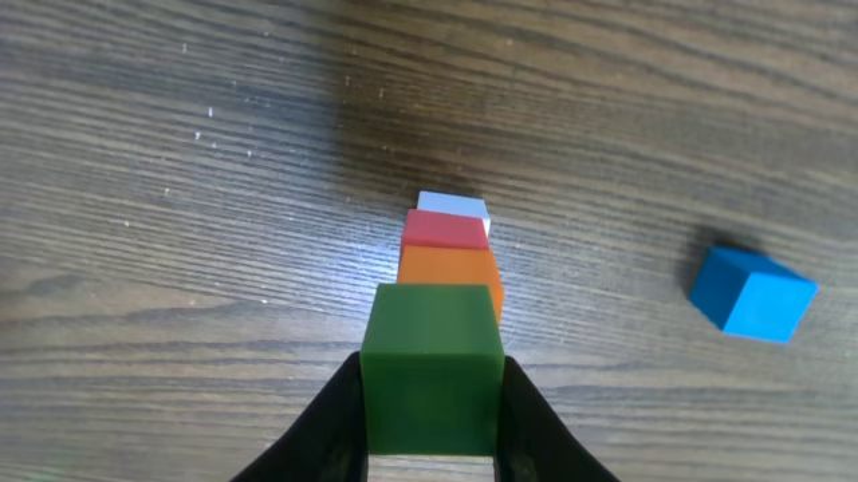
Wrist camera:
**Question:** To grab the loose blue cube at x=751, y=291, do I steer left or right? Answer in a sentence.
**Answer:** The side of the gripper that the loose blue cube at x=751, y=291 is on is the right.

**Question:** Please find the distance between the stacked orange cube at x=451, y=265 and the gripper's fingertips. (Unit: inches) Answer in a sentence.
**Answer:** Measured from the fingertips, the stacked orange cube at x=451, y=265 is 1.3 inches away.

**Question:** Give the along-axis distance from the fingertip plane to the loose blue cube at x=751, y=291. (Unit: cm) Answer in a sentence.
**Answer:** Looking down the gripper's axis, the fingertips are behind the loose blue cube at x=751, y=291 by 6.0 centimetres.

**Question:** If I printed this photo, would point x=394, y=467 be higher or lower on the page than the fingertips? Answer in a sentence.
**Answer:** Point x=394, y=467 is lower in the photo.

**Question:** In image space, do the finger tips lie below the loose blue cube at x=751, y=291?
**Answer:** Yes.

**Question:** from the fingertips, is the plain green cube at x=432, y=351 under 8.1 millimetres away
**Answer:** No.

